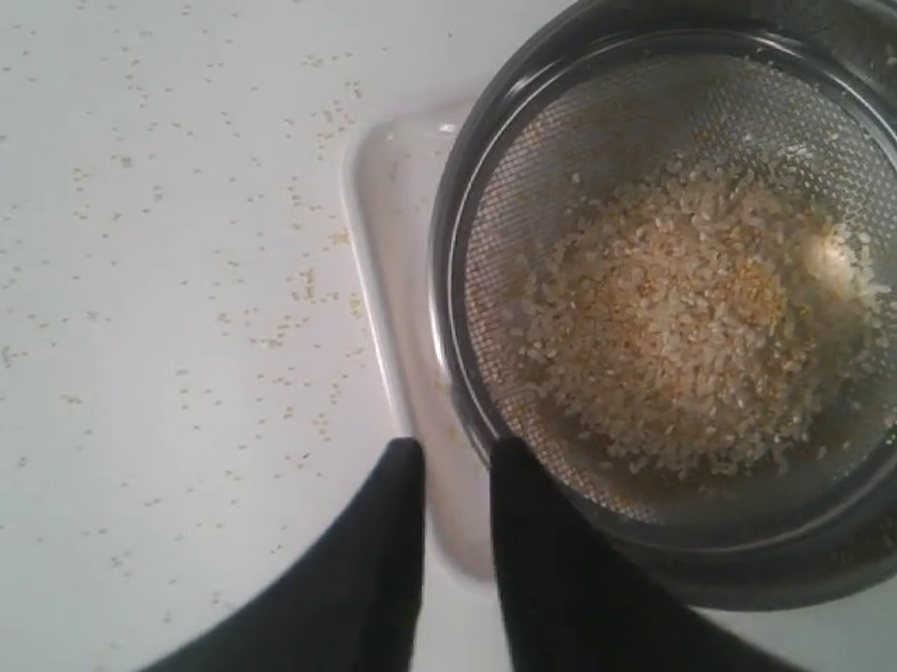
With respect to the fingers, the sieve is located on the right.
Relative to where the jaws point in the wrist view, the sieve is 5.5 cm up.
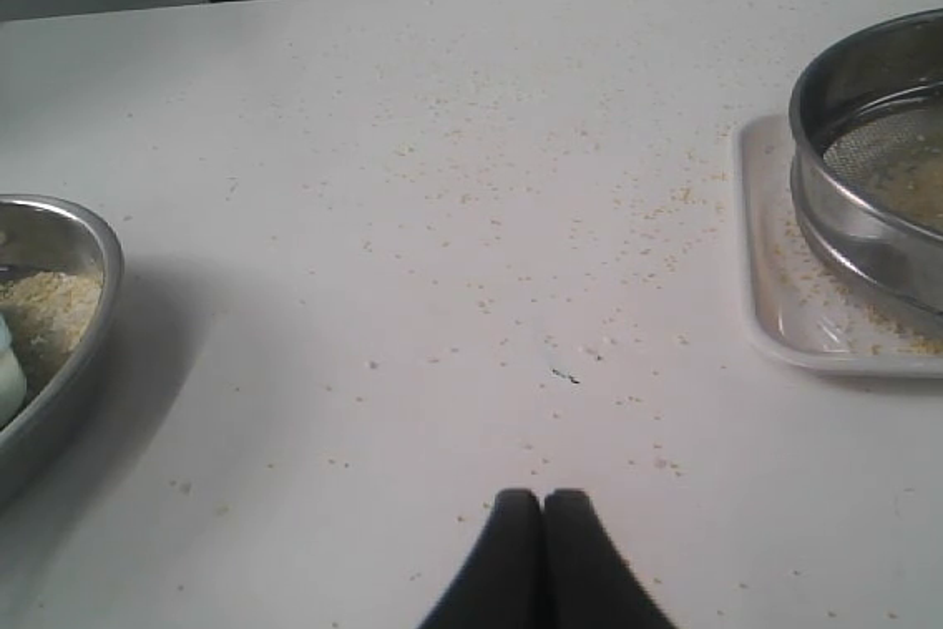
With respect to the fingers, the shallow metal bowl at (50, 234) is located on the left.
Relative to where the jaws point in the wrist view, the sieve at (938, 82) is 4.4 cm up.
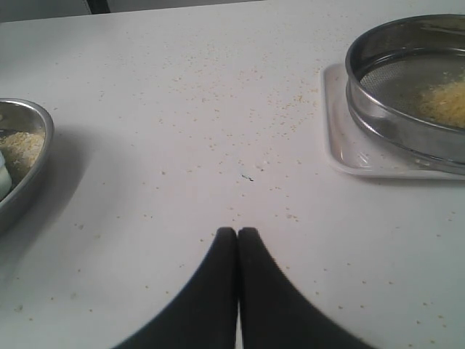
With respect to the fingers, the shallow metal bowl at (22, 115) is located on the left.
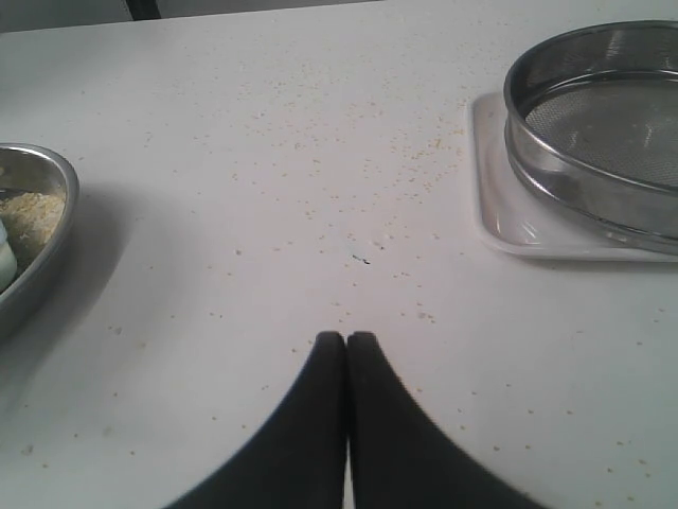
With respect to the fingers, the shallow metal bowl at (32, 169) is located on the left.
